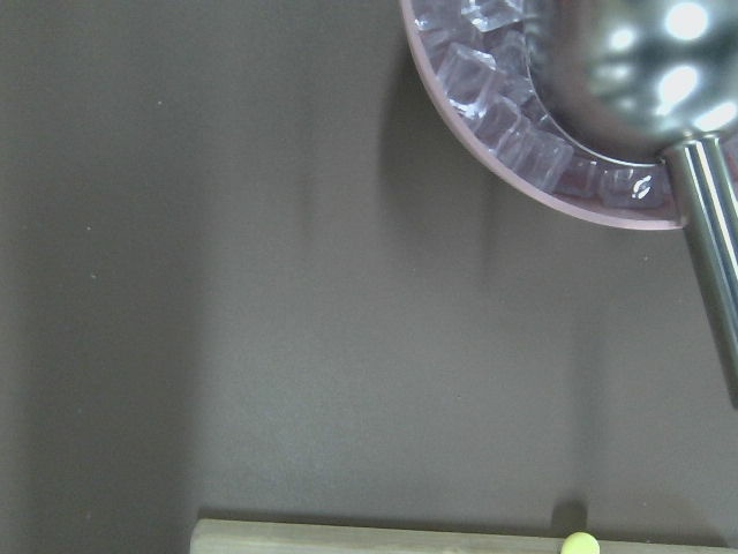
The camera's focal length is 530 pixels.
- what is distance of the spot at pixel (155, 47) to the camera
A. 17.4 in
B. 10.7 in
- B
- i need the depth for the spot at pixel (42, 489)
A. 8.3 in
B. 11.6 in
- B
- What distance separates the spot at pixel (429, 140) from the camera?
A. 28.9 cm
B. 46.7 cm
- A
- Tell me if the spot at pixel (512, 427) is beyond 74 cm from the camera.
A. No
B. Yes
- A
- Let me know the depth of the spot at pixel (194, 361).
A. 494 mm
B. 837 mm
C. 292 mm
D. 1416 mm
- C
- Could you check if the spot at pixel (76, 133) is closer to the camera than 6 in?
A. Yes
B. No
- B
